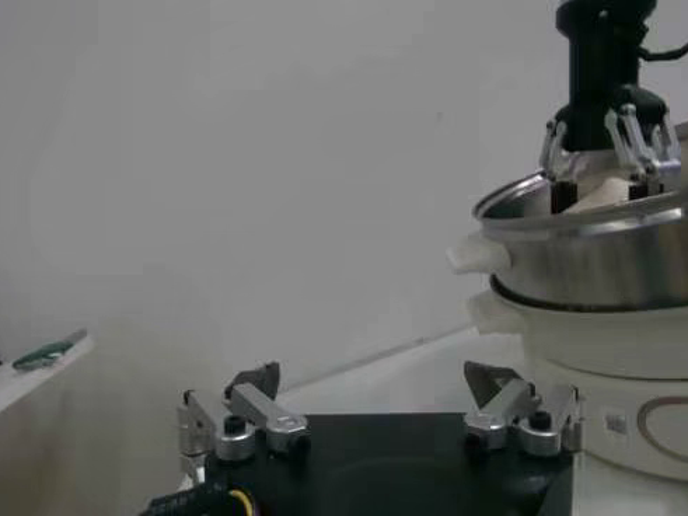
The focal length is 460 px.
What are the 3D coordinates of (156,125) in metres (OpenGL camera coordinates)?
(-0.277, 0.195, -0.682)

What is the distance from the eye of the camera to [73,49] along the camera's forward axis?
661mm

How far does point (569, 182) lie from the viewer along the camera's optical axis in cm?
40.6

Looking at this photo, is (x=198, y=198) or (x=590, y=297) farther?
(x=198, y=198)

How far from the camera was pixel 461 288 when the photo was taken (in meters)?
0.725

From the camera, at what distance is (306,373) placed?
0.754 meters

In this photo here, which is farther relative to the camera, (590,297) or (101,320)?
(101,320)

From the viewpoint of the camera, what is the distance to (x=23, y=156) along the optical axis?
689 millimetres

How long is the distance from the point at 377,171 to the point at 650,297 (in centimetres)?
45.5

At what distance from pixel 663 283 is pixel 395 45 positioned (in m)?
0.509

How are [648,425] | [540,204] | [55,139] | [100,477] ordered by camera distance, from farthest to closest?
[100,477] > [55,139] > [540,204] > [648,425]

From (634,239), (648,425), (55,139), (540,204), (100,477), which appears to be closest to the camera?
(634,239)

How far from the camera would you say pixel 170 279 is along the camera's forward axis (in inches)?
28.56

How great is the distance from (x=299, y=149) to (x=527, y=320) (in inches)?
17.13

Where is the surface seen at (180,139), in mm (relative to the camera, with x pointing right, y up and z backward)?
(-243, 175, -686)

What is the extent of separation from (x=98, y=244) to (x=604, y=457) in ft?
2.329

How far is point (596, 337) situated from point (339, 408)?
15.07 inches

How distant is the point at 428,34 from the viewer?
656 mm

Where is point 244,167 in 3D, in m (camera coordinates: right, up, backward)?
(-0.149, 0.135, -0.693)

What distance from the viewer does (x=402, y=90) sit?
671mm

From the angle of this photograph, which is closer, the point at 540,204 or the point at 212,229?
the point at 540,204

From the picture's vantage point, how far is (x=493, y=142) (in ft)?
2.241

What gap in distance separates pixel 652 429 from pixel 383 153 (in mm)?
489
